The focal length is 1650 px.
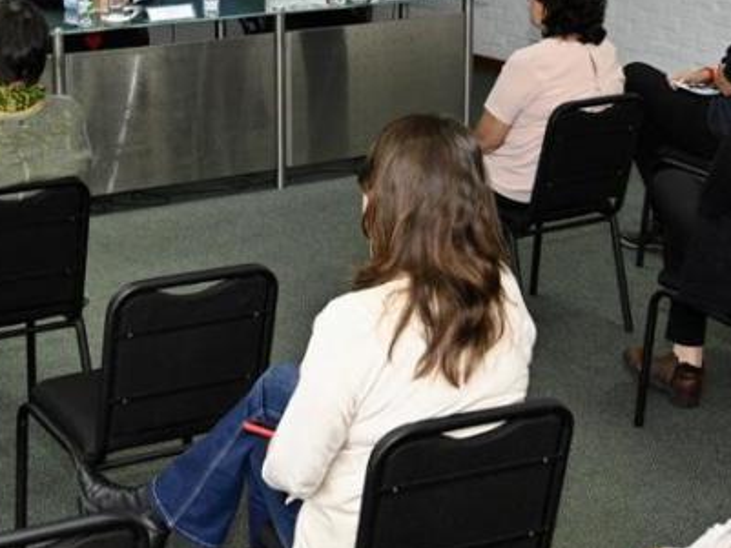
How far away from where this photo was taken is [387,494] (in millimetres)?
2513

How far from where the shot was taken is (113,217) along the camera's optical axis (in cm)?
642

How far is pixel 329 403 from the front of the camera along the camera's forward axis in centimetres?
259

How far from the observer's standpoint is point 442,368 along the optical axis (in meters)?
2.62

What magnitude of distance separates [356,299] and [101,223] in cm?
389

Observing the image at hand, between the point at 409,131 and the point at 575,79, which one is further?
the point at 575,79

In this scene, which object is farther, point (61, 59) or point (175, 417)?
point (61, 59)

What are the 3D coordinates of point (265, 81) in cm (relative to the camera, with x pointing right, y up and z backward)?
(-41, 79, -673)

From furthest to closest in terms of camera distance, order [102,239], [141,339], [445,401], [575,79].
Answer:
[102,239] → [575,79] → [141,339] → [445,401]

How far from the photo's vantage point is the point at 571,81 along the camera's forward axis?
5.00 m

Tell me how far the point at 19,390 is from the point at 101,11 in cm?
218

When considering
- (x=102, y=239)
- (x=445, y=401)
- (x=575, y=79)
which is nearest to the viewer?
(x=445, y=401)

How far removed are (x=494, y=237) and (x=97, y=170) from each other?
3.99 meters

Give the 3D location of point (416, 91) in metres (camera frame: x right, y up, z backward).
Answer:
(0.22, 0.79, -7.13)

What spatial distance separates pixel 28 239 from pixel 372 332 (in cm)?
148

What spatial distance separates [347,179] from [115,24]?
4.21ft

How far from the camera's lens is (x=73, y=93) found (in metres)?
6.30

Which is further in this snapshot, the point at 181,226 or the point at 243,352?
the point at 181,226

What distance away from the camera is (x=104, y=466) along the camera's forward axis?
335cm

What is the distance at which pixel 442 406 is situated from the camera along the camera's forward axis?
2645mm

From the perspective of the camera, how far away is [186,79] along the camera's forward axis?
6.53 meters

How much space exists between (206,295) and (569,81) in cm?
212

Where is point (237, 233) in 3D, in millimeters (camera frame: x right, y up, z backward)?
(-482, 152, -6220)
